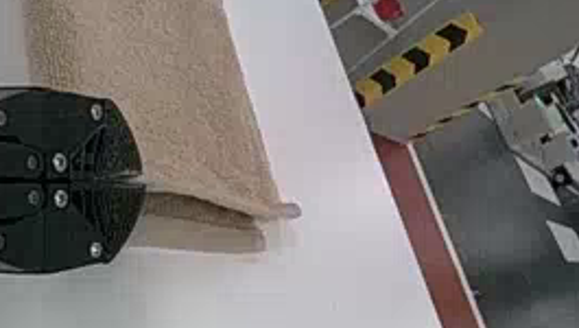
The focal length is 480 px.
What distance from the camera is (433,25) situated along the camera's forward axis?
85.88 inches

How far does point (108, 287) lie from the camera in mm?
216

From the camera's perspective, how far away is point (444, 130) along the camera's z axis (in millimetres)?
4108

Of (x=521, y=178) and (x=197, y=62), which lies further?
(x=521, y=178)

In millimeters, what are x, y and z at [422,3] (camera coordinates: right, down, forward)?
(627, -755, 2231)

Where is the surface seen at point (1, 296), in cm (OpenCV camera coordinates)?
(-11.1, 5.1, 18.3)

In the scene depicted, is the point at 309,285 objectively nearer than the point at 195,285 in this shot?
No

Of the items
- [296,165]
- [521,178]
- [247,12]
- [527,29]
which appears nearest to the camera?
[296,165]

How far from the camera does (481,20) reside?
206.7 cm

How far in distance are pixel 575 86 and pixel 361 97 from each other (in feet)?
28.136

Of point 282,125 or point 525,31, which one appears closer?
point 282,125

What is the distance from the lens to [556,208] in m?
6.818

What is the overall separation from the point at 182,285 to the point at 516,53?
2.514 m

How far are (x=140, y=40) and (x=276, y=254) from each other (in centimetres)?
16.1

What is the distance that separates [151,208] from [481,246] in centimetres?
349.9

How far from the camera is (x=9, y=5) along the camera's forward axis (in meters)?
0.256

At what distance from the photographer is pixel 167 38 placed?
314 mm

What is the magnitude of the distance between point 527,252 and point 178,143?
4.728m

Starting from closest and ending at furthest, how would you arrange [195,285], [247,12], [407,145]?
1. [195,285]
2. [247,12]
3. [407,145]

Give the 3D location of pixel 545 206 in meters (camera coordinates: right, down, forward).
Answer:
(3.375, 0.564, 6.140)

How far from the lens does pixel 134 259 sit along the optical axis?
23.5 centimetres

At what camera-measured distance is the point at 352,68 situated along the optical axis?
2.399 meters

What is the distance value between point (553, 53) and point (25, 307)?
110.28 inches
